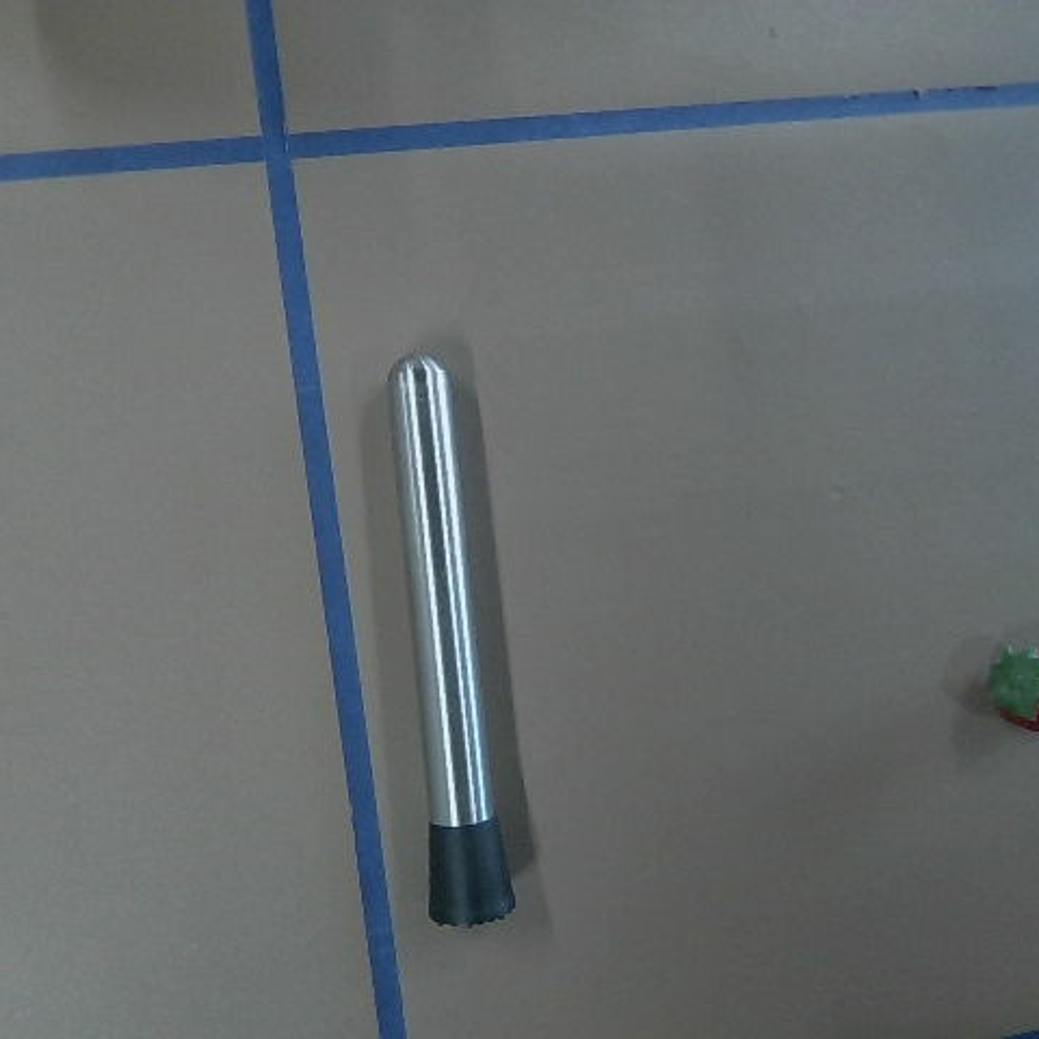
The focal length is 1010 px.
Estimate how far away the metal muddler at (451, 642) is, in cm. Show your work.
Actual span ≈ 20.7 cm
Endpoints: (430, 358), (473, 922)
Span in pixels = √((473 − 430)² + (922 − 358)²) = 566 px
Distance from the camera = focal length × actual span / span in pixels = 1010 × 20.7 / 566 = 36.9 cm
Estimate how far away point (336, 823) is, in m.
0.380
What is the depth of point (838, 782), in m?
0.410
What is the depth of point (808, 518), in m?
0.411
